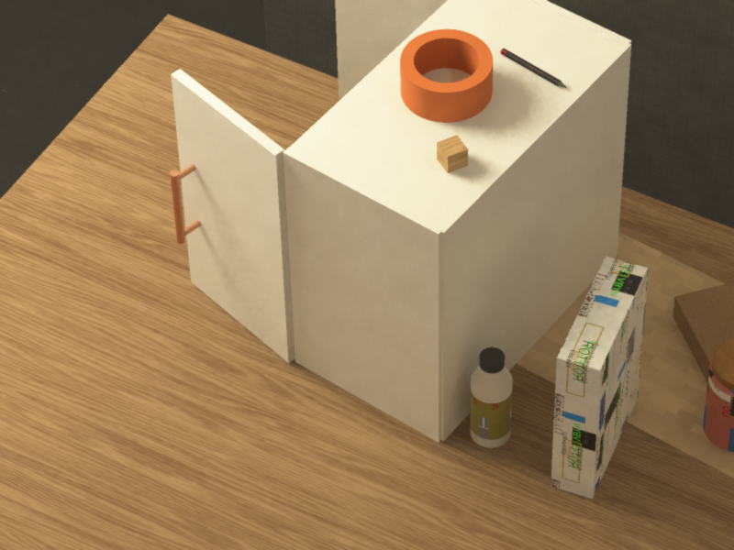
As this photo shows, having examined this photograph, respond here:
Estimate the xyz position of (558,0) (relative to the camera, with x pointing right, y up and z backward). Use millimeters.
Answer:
(264, 379, -3888)

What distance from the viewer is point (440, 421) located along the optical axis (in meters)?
3.366

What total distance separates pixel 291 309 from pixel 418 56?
0.363 m

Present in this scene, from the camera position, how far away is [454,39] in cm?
326.7

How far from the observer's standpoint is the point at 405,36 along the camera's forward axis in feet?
11.612

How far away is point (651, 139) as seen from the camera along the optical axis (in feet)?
13.055

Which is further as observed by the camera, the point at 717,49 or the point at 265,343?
the point at 717,49

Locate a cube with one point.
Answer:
(452, 154)

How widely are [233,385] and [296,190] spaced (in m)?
0.328

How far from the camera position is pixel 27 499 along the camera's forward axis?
334.4cm

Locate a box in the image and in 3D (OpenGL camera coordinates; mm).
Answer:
(598, 377), at (260, -115, -3164)

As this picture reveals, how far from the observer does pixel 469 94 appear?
10.551 ft

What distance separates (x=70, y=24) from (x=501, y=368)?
6.171ft

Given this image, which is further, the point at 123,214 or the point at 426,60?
the point at 123,214

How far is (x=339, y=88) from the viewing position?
143.74 inches

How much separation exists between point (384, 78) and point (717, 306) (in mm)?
525

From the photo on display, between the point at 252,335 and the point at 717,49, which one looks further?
the point at 717,49

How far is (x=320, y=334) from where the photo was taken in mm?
3404

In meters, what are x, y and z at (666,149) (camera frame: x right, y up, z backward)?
(0.423, 0.177, -3.978)
